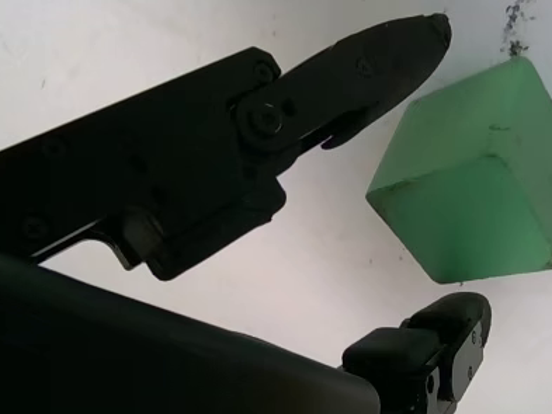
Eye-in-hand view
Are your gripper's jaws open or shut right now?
Your gripper's jaws are open.

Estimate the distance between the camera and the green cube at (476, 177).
Looks like 14.9 centimeters.

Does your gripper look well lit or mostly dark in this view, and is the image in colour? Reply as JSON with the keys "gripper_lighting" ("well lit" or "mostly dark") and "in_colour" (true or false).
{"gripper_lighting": "mostly dark", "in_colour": true}

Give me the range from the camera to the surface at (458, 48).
Its depth is about 17.9 centimeters.

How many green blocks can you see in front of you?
There is one green block.

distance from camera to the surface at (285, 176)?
About 26.7 centimeters.

